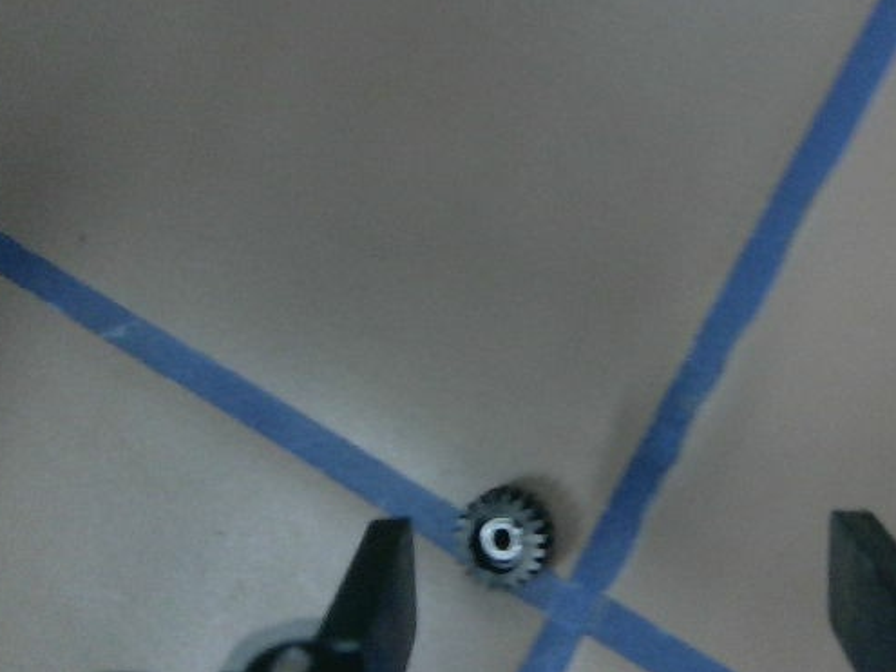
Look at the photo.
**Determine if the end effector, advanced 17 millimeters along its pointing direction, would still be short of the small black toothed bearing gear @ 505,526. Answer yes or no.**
Yes.

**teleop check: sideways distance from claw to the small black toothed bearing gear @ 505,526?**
23 millimeters to the left.

